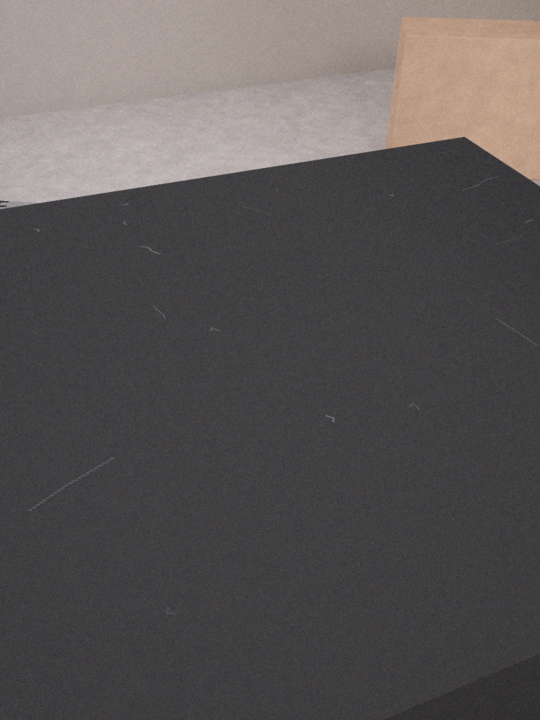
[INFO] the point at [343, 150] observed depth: 2.393m.
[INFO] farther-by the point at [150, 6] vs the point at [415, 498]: 2.429m.
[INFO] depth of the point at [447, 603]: 0.117m.
